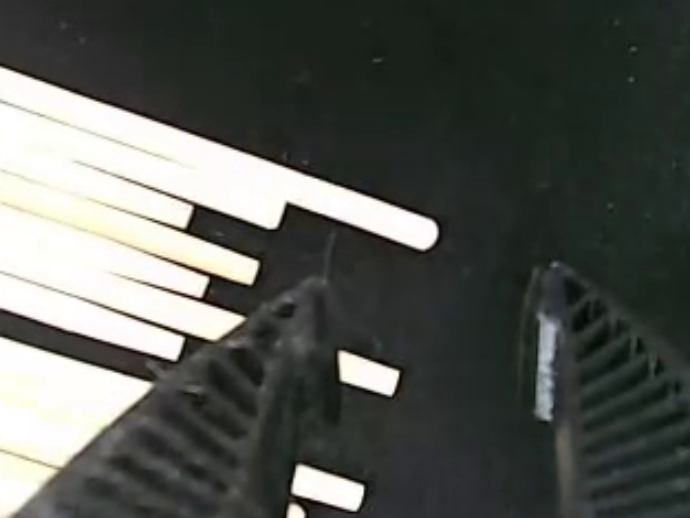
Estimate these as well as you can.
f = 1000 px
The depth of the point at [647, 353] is 0.12 m.
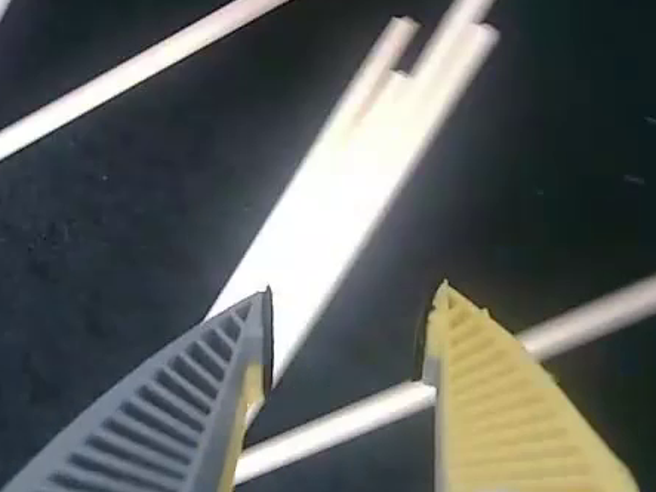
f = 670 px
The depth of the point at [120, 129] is 0.18 m.
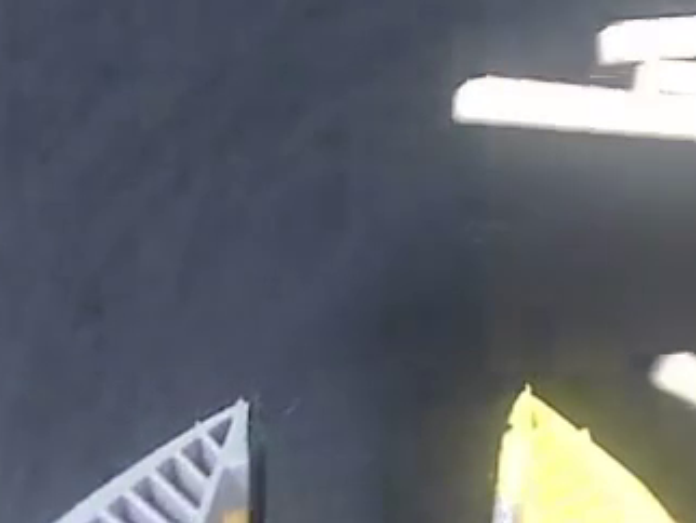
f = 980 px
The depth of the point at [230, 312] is 0.16 m.
